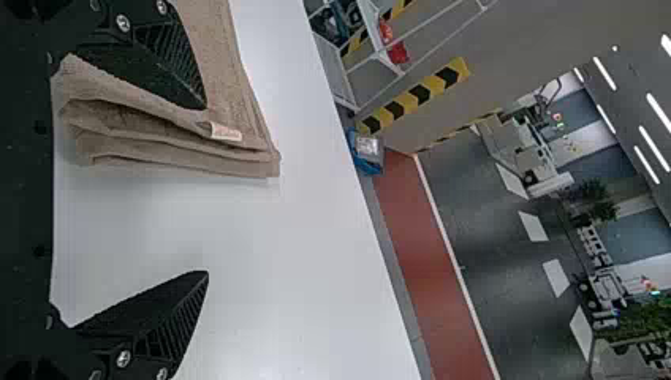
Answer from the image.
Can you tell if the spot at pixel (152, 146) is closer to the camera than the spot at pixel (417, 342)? yes
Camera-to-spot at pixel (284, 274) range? 0.30 m
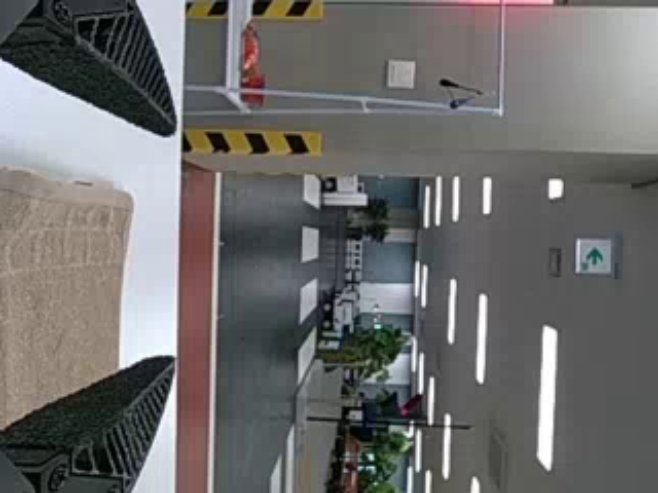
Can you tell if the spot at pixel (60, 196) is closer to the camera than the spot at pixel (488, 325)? yes
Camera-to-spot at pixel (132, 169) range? 0.48 m
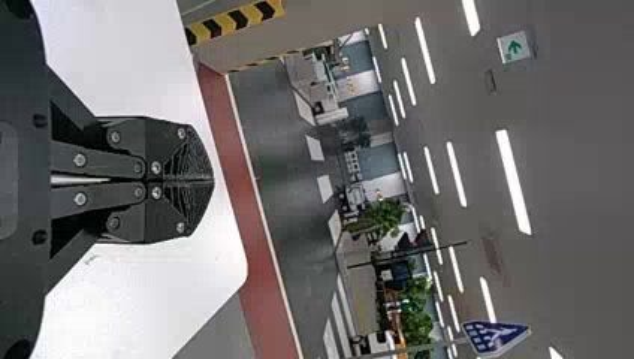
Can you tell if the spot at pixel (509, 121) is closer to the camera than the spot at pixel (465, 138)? yes
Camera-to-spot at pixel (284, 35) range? 2.48 m
